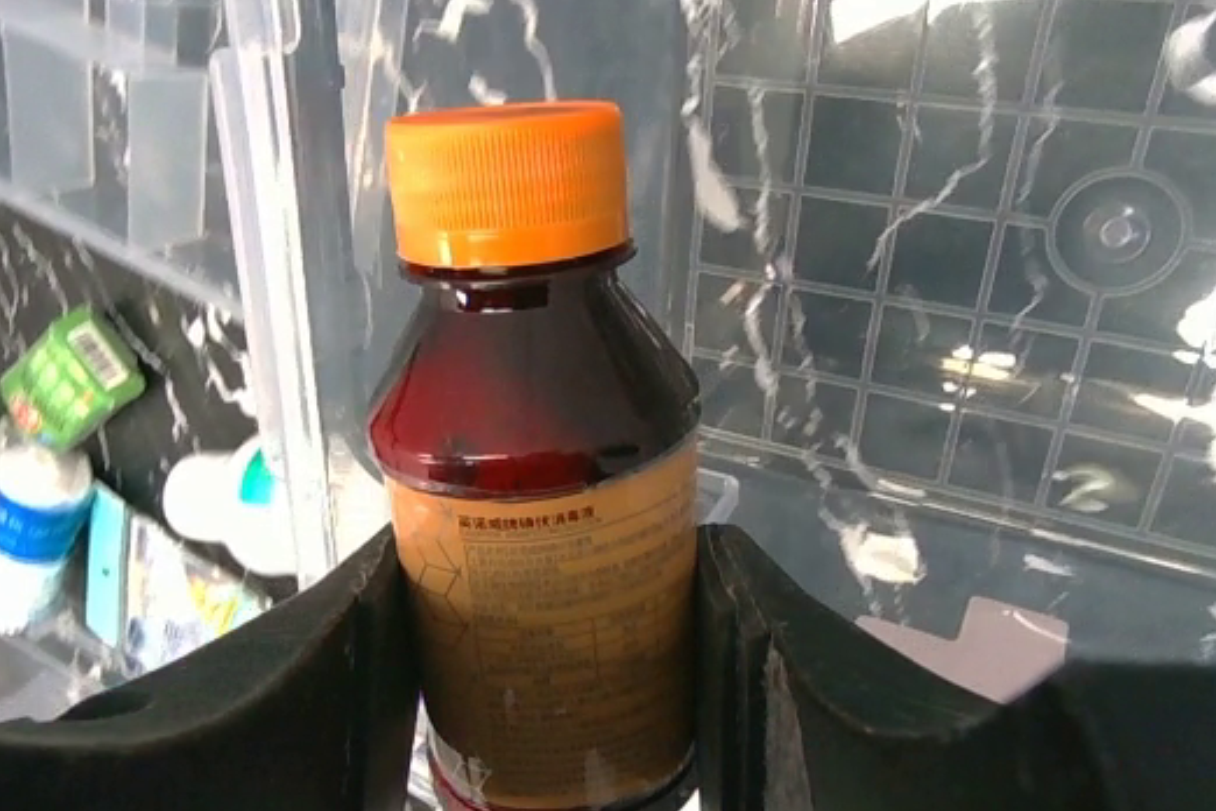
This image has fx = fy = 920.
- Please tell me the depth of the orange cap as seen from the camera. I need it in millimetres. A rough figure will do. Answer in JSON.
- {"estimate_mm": 104}
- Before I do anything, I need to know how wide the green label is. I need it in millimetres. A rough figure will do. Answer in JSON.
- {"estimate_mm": 34}
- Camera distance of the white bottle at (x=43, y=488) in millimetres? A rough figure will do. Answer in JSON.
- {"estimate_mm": 344}
